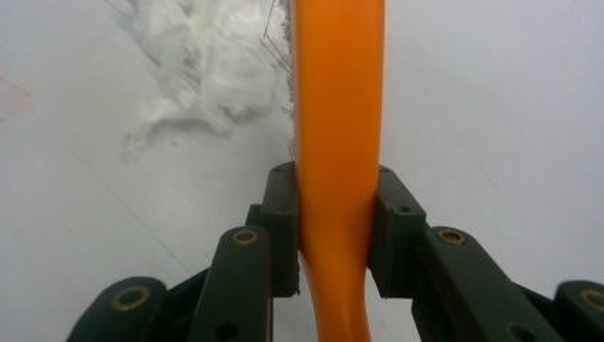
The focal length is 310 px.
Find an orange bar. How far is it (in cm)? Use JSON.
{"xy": [336, 24], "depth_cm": 7.3}
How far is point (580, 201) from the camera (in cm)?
17.5
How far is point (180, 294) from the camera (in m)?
0.07
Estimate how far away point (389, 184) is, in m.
0.09
